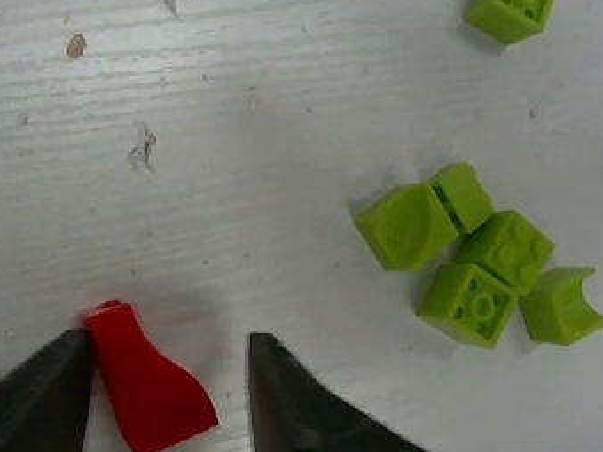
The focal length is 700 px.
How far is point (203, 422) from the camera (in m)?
0.150
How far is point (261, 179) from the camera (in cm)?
16.6
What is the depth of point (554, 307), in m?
0.177
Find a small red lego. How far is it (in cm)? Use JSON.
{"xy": [148, 380], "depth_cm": 14.5}
